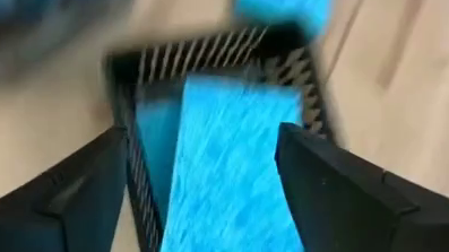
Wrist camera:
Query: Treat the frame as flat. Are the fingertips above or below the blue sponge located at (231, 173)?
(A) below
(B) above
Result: (B)
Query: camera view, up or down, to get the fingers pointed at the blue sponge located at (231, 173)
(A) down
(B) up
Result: (A)
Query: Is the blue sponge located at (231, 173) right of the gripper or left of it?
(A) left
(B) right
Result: (B)
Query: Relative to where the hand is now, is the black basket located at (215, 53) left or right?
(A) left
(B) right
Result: (B)
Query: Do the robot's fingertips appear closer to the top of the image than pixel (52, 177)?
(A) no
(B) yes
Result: (B)
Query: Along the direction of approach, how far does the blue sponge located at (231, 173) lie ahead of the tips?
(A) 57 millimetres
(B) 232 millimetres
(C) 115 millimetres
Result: (A)
